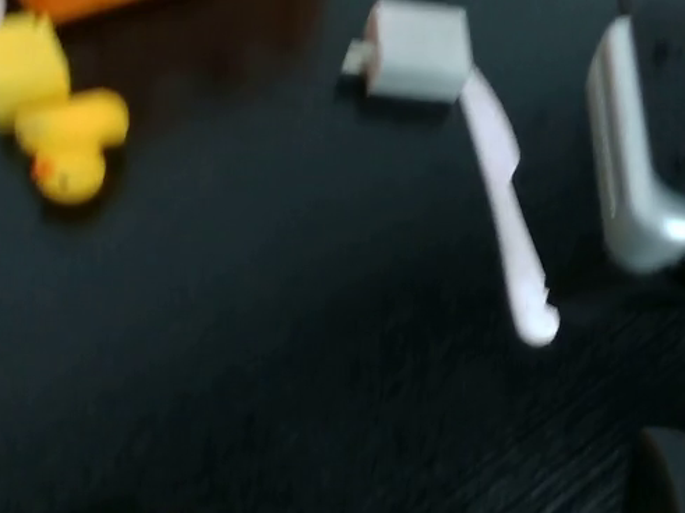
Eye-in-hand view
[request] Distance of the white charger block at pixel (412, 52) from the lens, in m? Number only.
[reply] 0.462
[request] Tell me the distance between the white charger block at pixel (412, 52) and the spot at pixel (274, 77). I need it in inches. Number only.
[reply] 3.1
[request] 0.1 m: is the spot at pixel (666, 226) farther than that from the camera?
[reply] yes
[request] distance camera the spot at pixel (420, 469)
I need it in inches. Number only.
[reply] 15.4
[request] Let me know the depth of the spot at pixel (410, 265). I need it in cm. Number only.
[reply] 43.9
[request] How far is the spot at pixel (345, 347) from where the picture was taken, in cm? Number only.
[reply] 41.0
